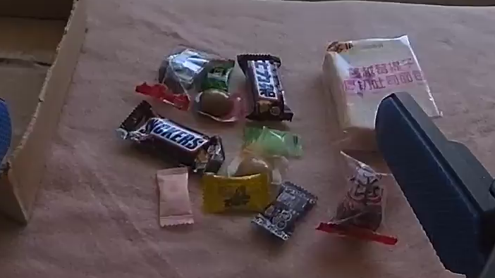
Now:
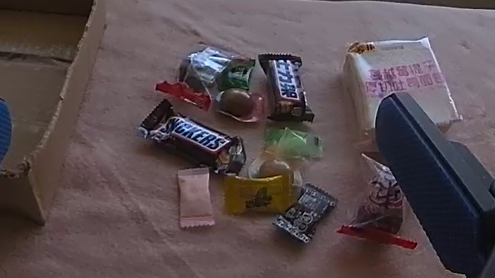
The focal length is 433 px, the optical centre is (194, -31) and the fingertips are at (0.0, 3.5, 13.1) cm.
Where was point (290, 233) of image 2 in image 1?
[269, 231]
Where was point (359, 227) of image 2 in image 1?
[338, 224]
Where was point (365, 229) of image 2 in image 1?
[344, 226]
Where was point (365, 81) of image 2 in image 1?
[344, 80]
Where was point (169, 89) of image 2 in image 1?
[148, 90]
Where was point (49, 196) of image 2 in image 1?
[30, 196]
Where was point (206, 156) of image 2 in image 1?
[184, 156]
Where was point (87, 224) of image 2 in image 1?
[69, 223]
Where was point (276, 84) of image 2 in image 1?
[254, 84]
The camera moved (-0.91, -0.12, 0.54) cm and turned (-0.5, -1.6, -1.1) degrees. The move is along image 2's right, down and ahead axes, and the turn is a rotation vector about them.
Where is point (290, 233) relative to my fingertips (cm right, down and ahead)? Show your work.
Match in image 1: (269, 231)
Lens distortion: too large to triangulate
Depth by eye ≈ 23.4 cm
Right of the camera ≈ 6.1 cm
Down from the camera ≈ 16.9 cm
From the fingertips = (right, down, depth) − fingertips = (6.1, 16.9, 23.4) − (0.0, 3.5, 13.1) = (6.1, 13.4, 10.3) cm
Would closing now pinch that exact spot? no
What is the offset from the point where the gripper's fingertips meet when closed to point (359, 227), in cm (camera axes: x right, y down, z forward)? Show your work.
Match in image 1: (338, 224)
Lens distortion: too large to triangulate
Depth by eye ≈ 22.3 cm
Right of the camera ≈ 10.3 cm
Down from the camera ≈ 16.3 cm
From the fingertips = (right, down, depth) − fingertips = (10.3, 16.3, 22.3) − (0.0, 3.5, 13.1) = (10.3, 12.8, 9.2) cm
Would closing now pinch that exact spot? no
